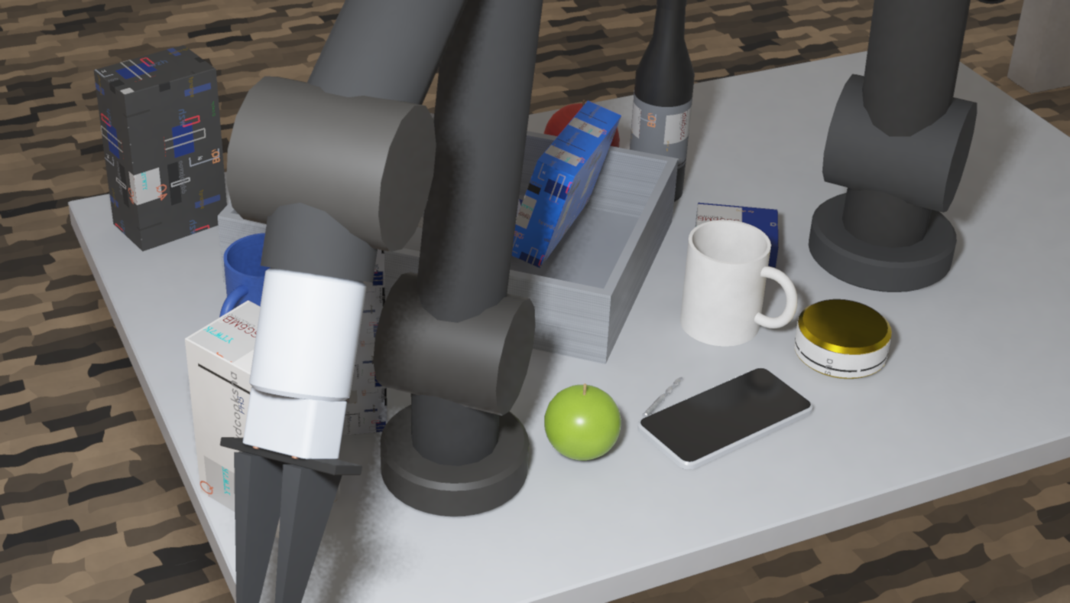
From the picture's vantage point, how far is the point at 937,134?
1.528 metres

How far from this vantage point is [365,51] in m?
1.018

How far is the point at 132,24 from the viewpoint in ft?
11.456

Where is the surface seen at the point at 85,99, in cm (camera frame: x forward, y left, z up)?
(321.2, 87.4, 39.2)

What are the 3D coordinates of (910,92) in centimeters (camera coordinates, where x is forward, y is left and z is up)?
(150.6, -34.3, 19.0)

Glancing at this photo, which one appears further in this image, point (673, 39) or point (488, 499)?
point (673, 39)

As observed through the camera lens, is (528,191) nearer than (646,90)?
Yes

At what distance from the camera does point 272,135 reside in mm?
993

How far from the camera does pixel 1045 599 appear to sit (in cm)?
217.6

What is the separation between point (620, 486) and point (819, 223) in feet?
1.389

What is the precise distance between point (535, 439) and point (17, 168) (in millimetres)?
1874

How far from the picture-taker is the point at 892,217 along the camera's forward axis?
1592mm

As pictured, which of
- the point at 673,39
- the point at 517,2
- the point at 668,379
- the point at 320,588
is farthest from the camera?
the point at 673,39

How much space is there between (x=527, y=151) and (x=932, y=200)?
0.412 m

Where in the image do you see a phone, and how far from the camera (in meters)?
[724, 418], 1.425 meters

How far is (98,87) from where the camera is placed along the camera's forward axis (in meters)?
1.565

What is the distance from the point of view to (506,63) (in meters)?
1.185

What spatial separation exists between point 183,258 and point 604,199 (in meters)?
0.428
